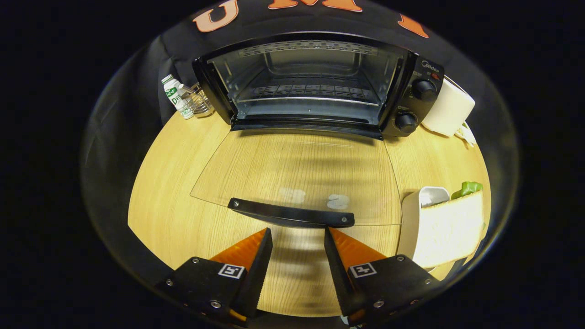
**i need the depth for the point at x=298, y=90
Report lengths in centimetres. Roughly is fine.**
26cm or so.

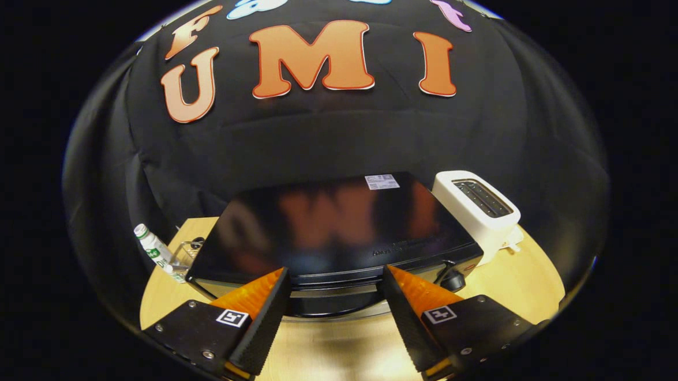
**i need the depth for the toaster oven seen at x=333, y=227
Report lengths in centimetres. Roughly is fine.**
19cm or so.

